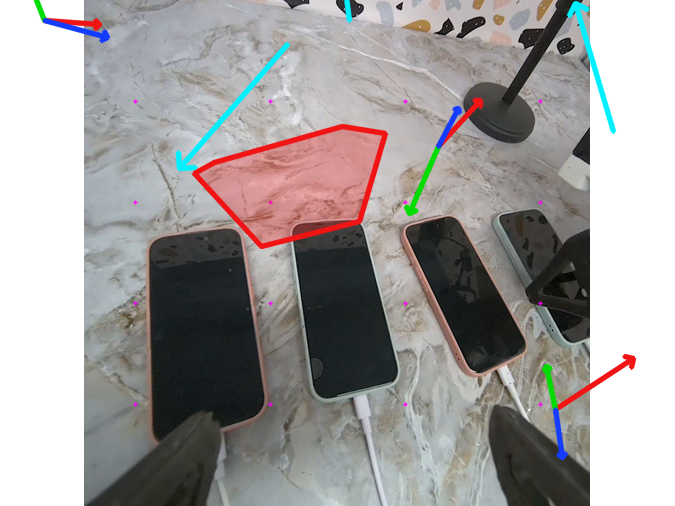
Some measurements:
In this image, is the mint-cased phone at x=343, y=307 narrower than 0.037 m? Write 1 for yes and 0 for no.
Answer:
0
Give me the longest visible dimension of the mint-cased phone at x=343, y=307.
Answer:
0.146 m
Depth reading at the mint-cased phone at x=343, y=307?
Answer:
0.240 m
